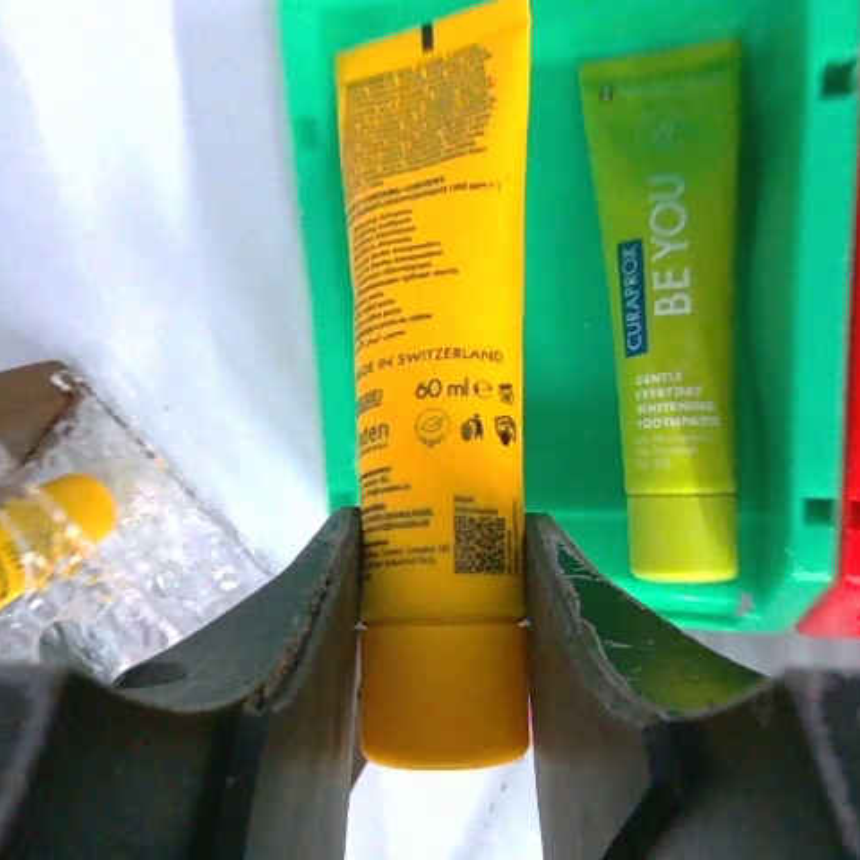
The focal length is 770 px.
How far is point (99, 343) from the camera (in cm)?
29.3
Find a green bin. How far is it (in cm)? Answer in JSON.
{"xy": [799, 36], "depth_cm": 15.2}
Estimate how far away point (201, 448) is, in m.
0.29
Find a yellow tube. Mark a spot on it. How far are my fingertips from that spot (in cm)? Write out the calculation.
Where the fingertips would meet: pixel (452, 530), depth ≈ 14.9 cm
Yellow tube: pixel (430, 81), depth ≈ 15.8 cm
Forward = object depth − fingertip depth = 15.8 − 14.9 = 0.9 cm
Right of the fingertips ≈ -0.5 cm
Down from the fingertips ≈ -9.1 cm
Straight-line distance = √(forward² + right² + down²) = √(0.9² + (-0.5)² + (-9.1)²) = 9.2 cm
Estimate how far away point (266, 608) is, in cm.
9.4
